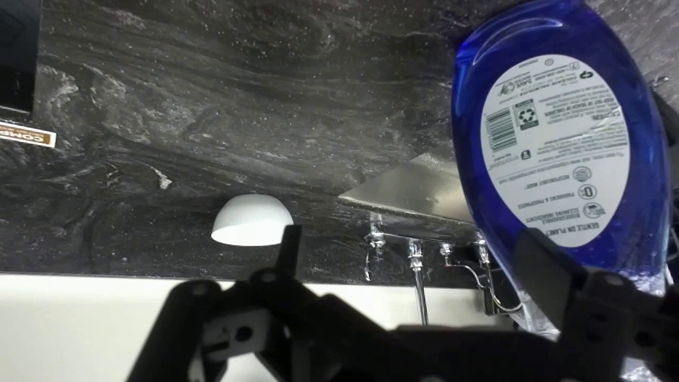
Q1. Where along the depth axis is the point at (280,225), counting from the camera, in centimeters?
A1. 54.0 cm.

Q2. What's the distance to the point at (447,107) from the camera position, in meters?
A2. 0.362 m.

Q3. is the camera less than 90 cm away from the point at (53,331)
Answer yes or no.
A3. Yes.

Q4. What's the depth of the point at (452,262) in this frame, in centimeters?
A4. 87.0 cm.

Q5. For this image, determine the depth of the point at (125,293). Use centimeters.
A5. 53.5 cm.

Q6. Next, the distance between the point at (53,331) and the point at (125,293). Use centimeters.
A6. 8.7 cm.

